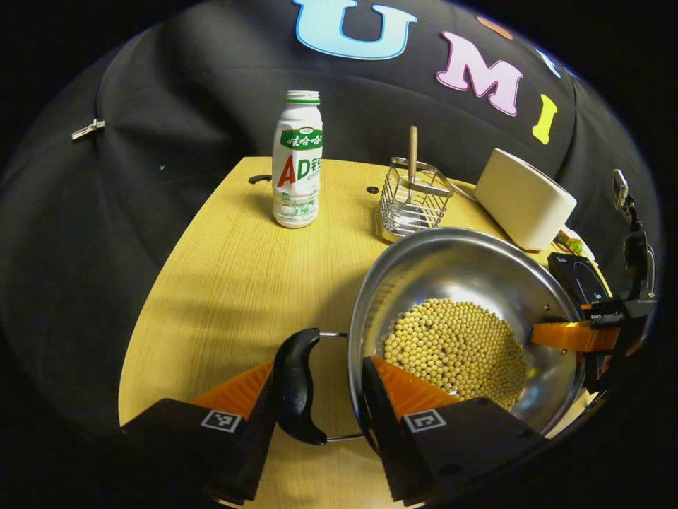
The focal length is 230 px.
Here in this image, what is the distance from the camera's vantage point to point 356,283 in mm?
250

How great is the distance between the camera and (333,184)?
424mm

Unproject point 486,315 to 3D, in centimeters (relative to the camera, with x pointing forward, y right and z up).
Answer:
(22.0, 17.5, -8.0)

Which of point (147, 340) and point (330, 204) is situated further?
point (330, 204)

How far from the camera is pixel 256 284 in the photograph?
0.221 metres

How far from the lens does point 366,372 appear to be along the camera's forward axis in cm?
11.5

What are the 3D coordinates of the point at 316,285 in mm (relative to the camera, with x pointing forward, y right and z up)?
(236, -23, -36)

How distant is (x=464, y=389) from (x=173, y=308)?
0.953ft

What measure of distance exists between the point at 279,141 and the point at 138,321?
0.839 ft

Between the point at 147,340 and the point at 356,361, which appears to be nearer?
the point at 356,361

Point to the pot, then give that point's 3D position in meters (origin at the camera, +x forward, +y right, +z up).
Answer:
[459,318], at (0.215, 0.131, -0.077)

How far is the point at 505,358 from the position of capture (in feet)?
0.577

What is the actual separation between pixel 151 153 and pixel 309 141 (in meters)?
0.545

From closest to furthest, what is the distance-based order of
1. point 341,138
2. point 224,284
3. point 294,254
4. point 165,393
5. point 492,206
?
1. point 165,393
2. point 224,284
3. point 294,254
4. point 492,206
5. point 341,138

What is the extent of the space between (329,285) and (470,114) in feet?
2.457

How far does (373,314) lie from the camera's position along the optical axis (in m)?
0.181

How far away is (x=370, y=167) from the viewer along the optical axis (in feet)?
1.772

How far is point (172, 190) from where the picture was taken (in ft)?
1.687
